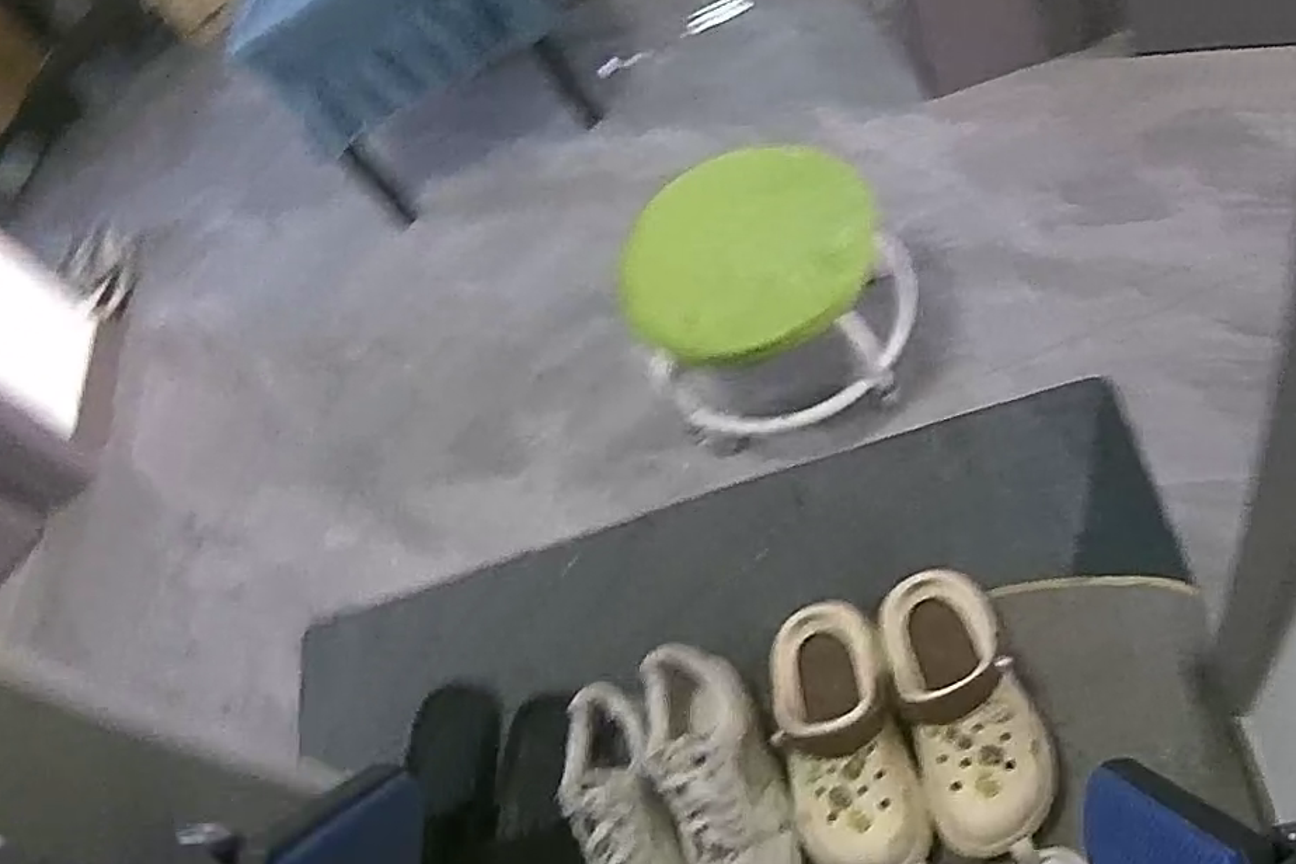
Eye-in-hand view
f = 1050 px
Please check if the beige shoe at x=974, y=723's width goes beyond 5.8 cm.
Yep.
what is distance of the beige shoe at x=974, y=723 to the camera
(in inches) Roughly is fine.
Looks like 32 in.
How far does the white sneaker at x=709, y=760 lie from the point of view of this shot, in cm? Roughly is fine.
Depth: 88 cm.
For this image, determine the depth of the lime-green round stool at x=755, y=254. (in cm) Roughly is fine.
Maybe 96 cm.
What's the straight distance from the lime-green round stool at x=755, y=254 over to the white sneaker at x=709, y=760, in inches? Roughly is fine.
Close to 18 in.
